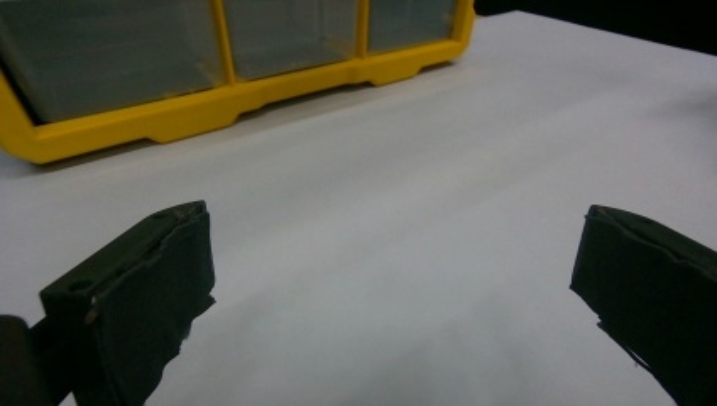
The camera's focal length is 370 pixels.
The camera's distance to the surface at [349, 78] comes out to 12.6 inches.
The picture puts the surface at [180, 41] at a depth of 9.3 inches.
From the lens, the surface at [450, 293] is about 6.5 inches away.
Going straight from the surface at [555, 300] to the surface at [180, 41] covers 10.4 inches.
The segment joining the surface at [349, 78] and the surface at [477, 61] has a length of 6.9 inches.
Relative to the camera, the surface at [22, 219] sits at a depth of 7.5 inches.
